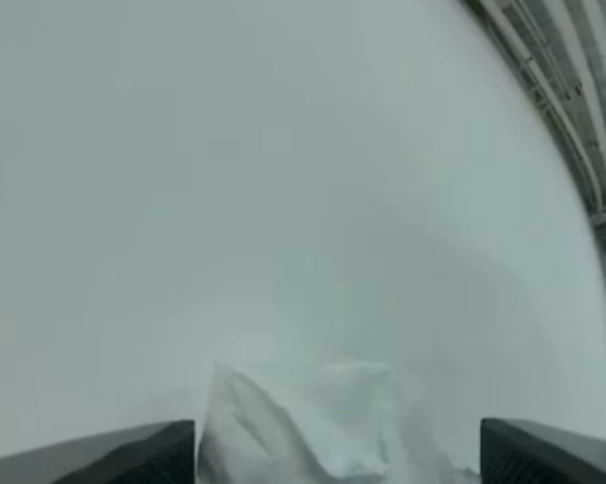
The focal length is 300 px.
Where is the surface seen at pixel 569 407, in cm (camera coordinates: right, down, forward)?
(46.8, 28.6, 35.8)

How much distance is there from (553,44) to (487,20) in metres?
0.378

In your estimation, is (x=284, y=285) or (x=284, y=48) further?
(x=284, y=48)

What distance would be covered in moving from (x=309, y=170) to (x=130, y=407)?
138 millimetres

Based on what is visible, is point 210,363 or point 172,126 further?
point 172,126

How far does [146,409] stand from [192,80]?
0.146 meters

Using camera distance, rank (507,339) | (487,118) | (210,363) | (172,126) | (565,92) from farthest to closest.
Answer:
1. (565,92)
2. (487,118)
3. (507,339)
4. (172,126)
5. (210,363)

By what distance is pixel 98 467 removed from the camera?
0.042m

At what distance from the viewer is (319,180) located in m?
0.168

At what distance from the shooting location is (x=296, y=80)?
0.183 meters

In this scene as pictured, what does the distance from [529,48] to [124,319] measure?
1.871 m

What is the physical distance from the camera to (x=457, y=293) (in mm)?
217

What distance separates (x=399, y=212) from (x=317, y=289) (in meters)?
0.095

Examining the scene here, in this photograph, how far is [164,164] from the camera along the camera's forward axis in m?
0.121

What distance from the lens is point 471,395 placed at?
0.191 metres

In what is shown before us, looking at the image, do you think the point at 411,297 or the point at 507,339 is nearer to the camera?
the point at 411,297

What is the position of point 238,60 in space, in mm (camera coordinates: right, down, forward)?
(-38, -104, 161)

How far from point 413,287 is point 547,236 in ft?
1.724

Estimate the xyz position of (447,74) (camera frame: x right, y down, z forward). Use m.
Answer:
(0.206, -0.255, 0.389)

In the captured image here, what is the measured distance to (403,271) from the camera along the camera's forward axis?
18.5 cm

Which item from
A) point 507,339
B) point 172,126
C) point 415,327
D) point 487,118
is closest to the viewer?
point 172,126

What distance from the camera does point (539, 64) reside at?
1.203 metres

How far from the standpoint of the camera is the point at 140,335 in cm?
9.7
